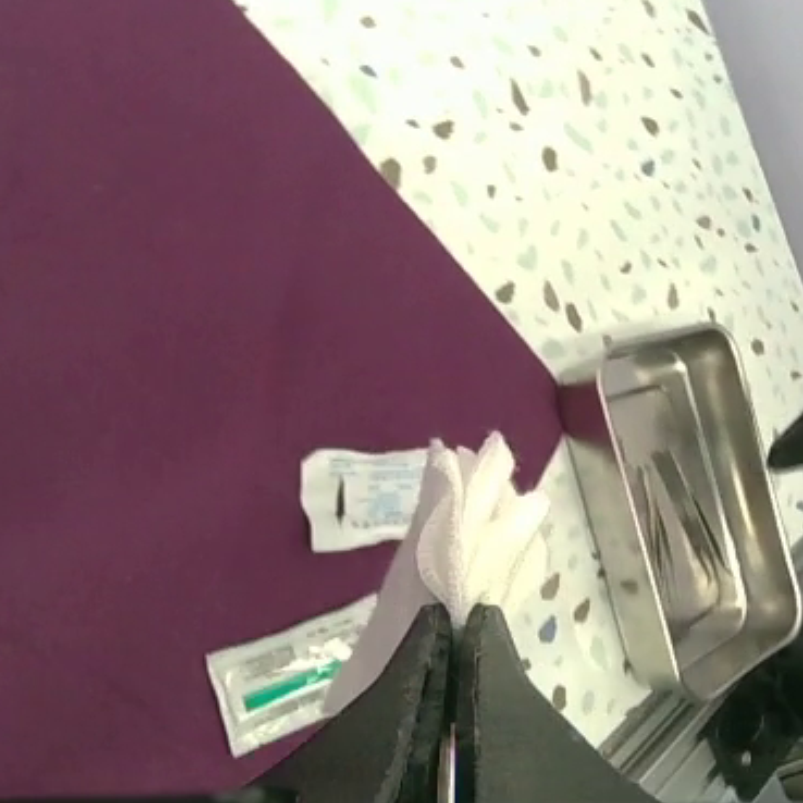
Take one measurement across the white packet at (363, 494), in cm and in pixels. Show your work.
True span ≈ 4.7 cm
Edges: (363, 453), (363, 545)
Apparent span = 545 - 453 = 92 px
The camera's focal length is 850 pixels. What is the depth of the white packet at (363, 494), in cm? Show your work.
Depth = focal length × true span / apparent span = 850 × 4.7 / 92 = 43.4 cm
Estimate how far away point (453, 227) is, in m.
0.518
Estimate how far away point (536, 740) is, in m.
0.086
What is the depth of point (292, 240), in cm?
43.9
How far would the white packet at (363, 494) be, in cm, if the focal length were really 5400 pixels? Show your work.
Depth = focal length × true span / apparent span = 5400 × 4.7 / 92 = 275.9 cm
